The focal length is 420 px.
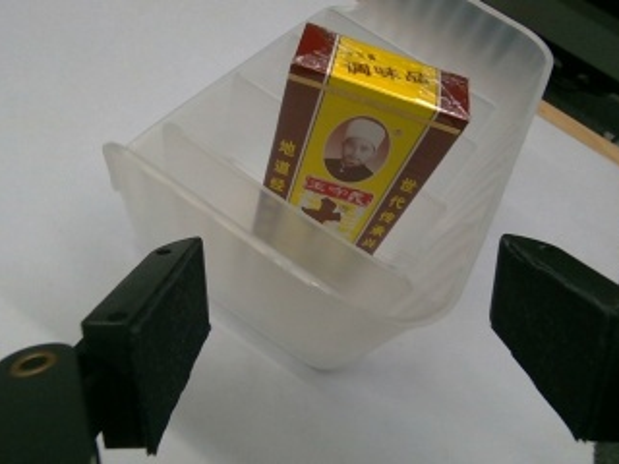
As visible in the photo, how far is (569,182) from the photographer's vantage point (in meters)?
0.346

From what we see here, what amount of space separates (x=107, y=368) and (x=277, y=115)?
176mm

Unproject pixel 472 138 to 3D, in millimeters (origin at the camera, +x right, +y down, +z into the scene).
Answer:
(106, -61, 272)

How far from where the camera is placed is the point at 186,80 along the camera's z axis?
290mm

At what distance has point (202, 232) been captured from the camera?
0.496 feet

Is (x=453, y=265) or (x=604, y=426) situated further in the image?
(x=453, y=265)

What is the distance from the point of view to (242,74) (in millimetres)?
238

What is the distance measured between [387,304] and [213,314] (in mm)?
86

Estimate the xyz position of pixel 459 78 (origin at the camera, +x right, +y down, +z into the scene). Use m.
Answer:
(0.052, -0.054, 0.145)

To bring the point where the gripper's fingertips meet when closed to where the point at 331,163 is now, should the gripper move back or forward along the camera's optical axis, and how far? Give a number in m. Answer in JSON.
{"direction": "forward", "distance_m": 0.048}

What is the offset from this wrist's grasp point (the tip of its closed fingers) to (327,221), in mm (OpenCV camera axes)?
(-2, -11, 79)

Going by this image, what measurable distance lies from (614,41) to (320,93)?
1.759 m

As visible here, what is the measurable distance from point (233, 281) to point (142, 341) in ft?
0.343

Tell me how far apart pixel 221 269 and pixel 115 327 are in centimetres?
10.5

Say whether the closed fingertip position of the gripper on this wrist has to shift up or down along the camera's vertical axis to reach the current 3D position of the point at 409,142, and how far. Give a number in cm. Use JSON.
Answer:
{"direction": "up", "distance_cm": 3.8}

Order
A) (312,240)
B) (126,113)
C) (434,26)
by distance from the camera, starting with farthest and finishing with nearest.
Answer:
(434,26)
(126,113)
(312,240)

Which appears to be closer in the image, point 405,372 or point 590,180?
point 405,372

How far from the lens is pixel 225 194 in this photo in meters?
0.191

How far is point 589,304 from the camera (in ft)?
0.222

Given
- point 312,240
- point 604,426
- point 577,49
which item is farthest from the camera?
point 577,49

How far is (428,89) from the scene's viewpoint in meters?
0.137

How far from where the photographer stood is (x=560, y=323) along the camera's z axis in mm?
74

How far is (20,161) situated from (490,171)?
244mm

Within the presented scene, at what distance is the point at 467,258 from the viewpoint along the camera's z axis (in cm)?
14.9

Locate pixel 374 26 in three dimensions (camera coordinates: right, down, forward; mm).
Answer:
(47, -148, 300)

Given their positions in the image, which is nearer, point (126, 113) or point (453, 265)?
point (453, 265)

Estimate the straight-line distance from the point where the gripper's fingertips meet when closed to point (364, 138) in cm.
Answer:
5.4
